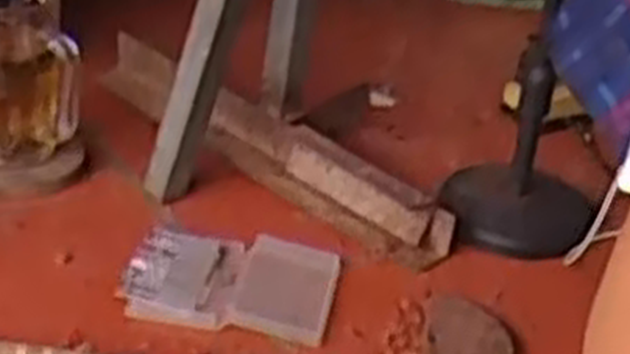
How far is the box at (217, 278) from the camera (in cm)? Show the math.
Opposite edges: (126, 266), (334, 299)
True size ~ 14.3 cm
Size in pixels = sqrt((334 - 126)**2 + (299 - 266)**2) = 211 px
Focal length ~ 1210 px
Depth = focal length * true size / size in pixels = 1210 * 14.3 / 211 = 82.0 cm
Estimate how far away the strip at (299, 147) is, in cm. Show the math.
Opposite edges: (116, 58), (448, 250)
True size ~ 29.5 cm
Size in pixels = sqrt((448 - 116)**2 + (250 - 58)**2) = 384 px
Depth = focal length * true size / size in pixels = 1210 * 29.5 / 384 = 93.0 cm
